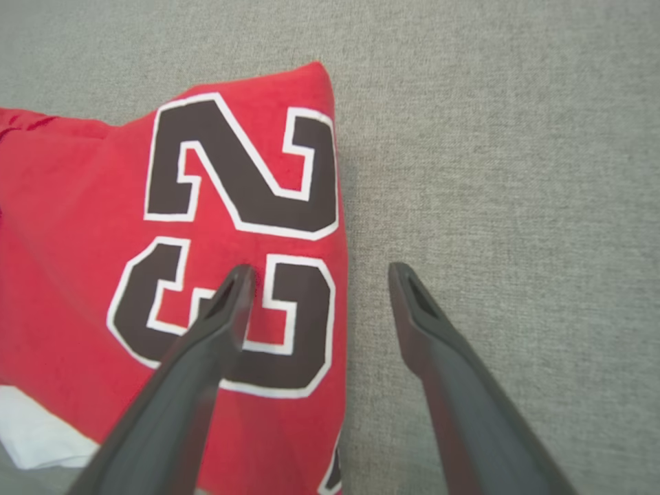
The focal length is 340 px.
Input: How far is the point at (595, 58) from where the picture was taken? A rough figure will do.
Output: 6 in
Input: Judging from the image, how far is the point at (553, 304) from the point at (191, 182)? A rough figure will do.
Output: 5 in
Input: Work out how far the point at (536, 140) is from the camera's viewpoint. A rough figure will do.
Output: 5 in
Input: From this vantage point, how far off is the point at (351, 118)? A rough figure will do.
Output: 6 in
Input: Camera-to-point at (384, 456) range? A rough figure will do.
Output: 5 in
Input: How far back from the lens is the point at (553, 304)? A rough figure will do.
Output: 5 in
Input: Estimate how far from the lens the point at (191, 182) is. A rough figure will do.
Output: 4 in
